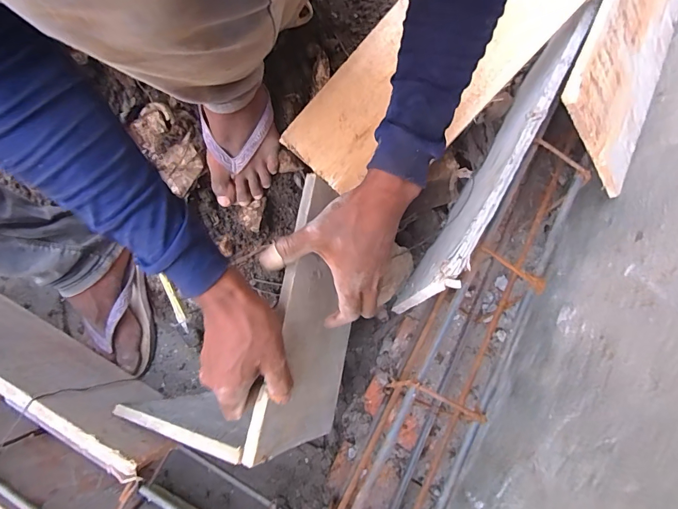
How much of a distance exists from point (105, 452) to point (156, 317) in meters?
0.26

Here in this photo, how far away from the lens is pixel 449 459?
53.3 centimetres

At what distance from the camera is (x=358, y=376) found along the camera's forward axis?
612 millimetres

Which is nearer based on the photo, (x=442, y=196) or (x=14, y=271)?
(x=14, y=271)

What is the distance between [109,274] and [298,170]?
321 mm

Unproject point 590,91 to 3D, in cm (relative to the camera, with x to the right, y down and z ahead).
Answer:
(28.4, -18.5, 42.7)

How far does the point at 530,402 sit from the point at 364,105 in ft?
1.41

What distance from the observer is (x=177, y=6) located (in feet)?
0.46

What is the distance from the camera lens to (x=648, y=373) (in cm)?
29.7

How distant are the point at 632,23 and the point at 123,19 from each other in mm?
616

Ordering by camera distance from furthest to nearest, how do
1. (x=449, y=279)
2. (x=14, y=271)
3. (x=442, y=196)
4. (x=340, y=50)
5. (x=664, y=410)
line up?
(x=442, y=196) > (x=340, y=50) > (x=14, y=271) > (x=449, y=279) > (x=664, y=410)

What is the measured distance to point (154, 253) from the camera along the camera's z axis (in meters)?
0.30

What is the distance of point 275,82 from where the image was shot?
0.54m

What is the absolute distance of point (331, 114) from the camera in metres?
0.53

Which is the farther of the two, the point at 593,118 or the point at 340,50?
the point at 340,50

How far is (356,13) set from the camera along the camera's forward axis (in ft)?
1.81

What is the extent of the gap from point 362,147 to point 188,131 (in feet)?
0.82

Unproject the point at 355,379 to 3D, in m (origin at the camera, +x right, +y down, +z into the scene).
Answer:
(0.026, 0.202, 0.610)

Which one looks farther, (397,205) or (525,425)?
(525,425)

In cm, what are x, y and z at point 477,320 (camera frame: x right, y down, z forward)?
(21.8, 10.4, 59.3)

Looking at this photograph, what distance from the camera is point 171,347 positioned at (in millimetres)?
602

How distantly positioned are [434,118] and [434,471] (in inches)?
18.53

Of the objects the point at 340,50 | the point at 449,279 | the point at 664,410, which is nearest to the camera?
the point at 664,410
